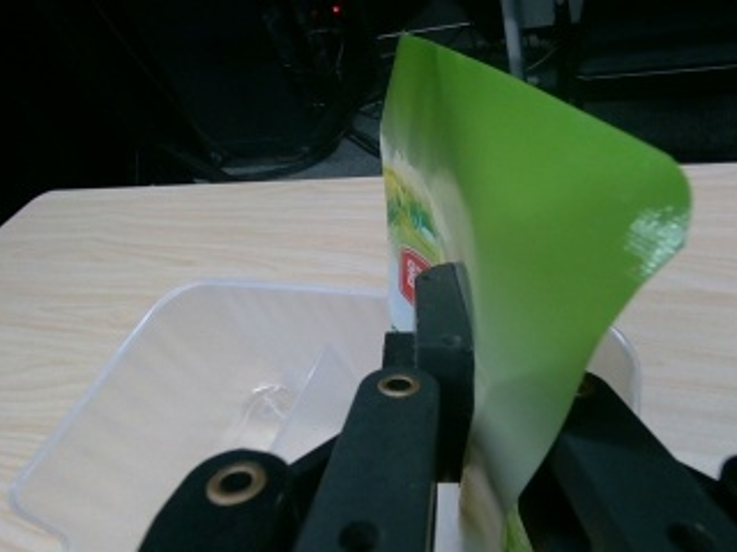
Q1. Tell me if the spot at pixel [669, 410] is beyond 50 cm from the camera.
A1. No

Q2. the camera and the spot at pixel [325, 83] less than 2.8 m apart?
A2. Yes

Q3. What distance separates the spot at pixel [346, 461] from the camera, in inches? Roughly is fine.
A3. 2 in

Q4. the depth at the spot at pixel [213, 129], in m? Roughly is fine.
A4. 1.70 m

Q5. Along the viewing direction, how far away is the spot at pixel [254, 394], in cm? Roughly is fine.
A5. 32 cm

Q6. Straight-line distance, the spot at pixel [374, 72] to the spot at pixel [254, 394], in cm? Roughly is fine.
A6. 183 cm

